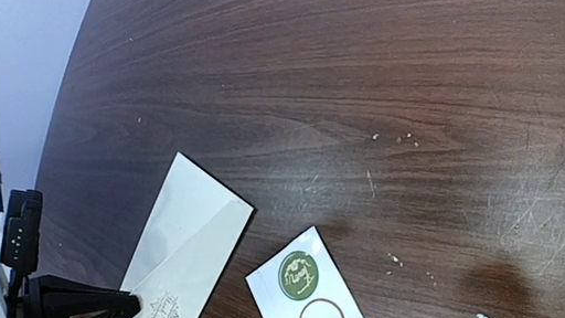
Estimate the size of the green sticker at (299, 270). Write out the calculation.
Real size: about 3.1 cm
Opposite edges: (299, 252), (299, 299)
Size in pixels = 299 - 252 = 47 px
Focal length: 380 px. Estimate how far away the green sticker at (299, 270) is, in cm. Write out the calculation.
Distance = focal length * real size / size in pixels = 380 * 3.1 / 47 = 25.1 cm
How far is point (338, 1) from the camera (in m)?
0.260
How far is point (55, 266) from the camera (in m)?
0.513
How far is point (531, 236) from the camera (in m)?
0.149
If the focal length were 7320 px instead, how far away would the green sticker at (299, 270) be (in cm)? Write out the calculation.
Distance = focal length * real size / size in pixels = 7320 * 3.1 / 47 = 482.8 cm
